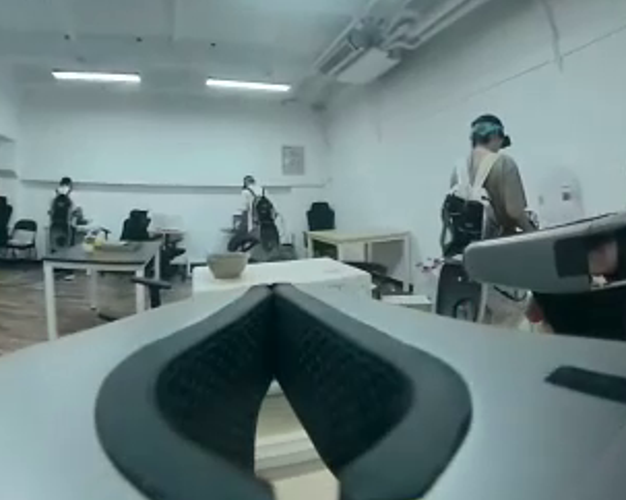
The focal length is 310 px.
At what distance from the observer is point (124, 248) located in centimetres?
247.2

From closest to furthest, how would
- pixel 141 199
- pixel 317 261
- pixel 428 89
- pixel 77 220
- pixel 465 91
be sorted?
pixel 317 261
pixel 465 91
pixel 428 89
pixel 77 220
pixel 141 199

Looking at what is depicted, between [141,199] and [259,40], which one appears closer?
[259,40]

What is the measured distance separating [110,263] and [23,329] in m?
1.203

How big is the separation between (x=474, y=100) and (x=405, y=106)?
1.007 metres

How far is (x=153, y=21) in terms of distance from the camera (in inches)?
103.65

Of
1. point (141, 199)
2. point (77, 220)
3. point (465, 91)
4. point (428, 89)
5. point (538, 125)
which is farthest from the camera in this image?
point (141, 199)

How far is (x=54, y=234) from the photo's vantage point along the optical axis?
137.70 inches

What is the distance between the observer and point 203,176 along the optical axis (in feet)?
15.283

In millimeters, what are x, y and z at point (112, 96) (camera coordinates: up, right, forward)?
(2232, -3148, 3817)

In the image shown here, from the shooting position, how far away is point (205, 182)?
184.73 inches

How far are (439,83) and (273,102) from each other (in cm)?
292.0

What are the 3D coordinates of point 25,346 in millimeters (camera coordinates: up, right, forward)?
(-935, -2105, 1923)

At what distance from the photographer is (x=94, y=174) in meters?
3.992

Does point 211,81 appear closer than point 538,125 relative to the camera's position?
No

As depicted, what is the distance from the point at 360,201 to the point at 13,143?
551.5cm

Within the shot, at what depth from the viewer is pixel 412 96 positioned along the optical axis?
3.435 meters

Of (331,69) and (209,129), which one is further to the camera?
(209,129)

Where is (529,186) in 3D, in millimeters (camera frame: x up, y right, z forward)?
(401, 1826, 2411)

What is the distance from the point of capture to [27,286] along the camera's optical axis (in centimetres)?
307.4

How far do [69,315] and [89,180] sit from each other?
7.793 ft

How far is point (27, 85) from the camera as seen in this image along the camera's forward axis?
314.9cm

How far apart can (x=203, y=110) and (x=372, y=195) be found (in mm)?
2980
